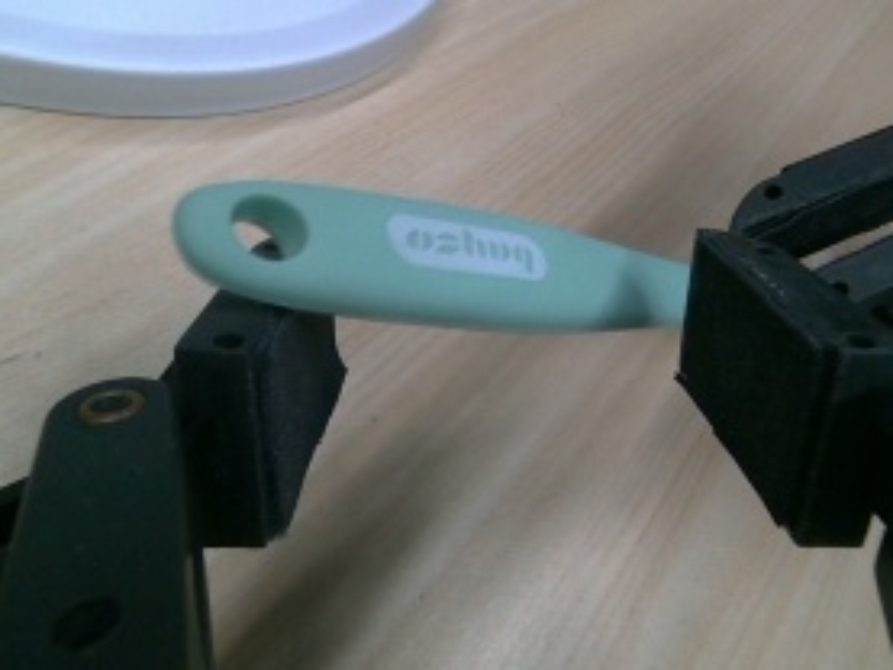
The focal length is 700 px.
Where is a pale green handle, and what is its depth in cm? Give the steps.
Location: (388, 259)
Opposite edges: (422, 325), (437, 203)
Apparent size = sqrt((437 - 422)^2 + (325 - 203)^2) = 123 px
Actual size: about 1.5 cm
Distance = focal length * actual size / apparent size = 700 * 1.5 / 123 = 8.5 cm
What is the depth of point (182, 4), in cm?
14.9
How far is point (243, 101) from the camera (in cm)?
15.1
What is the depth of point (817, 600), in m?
0.153
